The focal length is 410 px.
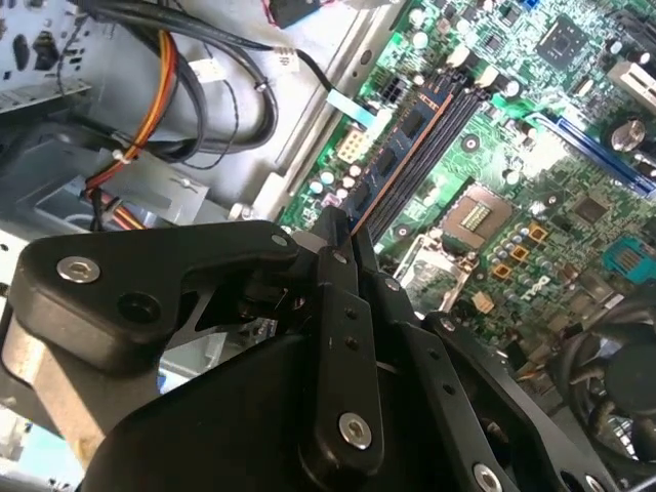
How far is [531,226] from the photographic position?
288 millimetres

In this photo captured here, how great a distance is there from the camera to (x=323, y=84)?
9.45 inches

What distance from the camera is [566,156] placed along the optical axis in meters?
0.266

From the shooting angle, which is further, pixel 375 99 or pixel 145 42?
pixel 375 99

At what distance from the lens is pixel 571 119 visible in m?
0.253

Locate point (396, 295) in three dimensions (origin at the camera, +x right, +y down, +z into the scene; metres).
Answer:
(0.021, 0.015, 0.122)

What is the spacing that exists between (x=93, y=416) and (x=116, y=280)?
0.074ft

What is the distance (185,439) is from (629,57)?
29.7 centimetres

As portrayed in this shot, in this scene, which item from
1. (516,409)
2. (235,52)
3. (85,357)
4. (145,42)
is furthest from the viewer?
(235,52)

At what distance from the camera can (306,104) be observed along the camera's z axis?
0.263m

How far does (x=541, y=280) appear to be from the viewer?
31.4cm

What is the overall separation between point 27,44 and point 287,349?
207 millimetres

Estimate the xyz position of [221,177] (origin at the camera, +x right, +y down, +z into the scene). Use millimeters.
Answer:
(-75, -48, 287)

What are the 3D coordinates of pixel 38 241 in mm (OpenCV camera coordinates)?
(-50, -1, 69)

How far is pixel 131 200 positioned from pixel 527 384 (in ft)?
1.028

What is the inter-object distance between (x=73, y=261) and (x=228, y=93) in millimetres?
215

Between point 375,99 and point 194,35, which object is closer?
point 194,35

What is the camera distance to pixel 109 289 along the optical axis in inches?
2.68

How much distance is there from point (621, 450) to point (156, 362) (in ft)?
0.877

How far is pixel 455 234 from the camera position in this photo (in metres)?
0.291

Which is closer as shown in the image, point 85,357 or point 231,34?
point 85,357

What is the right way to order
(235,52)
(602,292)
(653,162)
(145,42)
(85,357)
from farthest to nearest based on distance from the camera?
1. (602,292)
2. (653,162)
3. (235,52)
4. (145,42)
5. (85,357)

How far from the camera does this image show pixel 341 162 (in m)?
0.265
